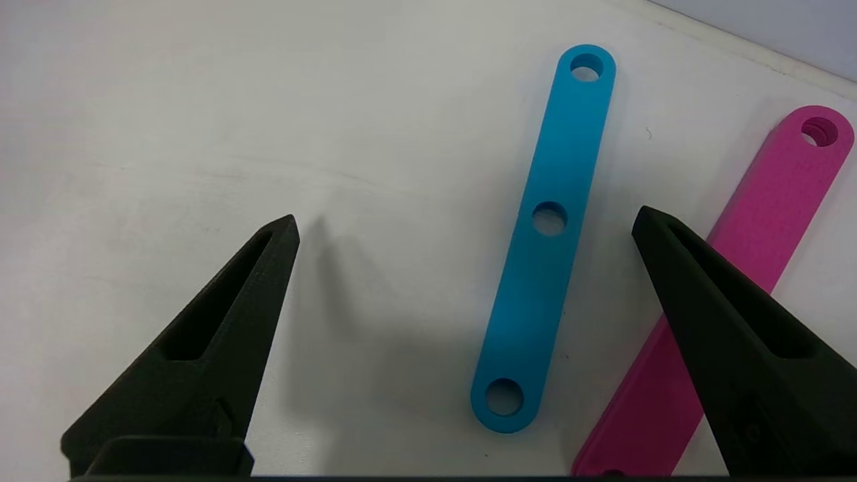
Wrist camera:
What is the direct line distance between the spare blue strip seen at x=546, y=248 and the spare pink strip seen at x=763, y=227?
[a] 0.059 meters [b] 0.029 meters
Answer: [a] 0.059 meters
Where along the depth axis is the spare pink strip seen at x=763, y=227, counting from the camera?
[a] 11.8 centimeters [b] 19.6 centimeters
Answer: [a] 11.8 centimeters
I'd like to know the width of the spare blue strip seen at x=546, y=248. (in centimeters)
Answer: 1.8 centimeters
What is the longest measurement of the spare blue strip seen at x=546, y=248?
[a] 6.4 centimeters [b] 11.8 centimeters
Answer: [b] 11.8 centimeters
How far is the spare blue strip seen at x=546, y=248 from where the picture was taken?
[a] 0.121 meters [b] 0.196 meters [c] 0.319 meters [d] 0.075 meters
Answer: [a] 0.121 meters
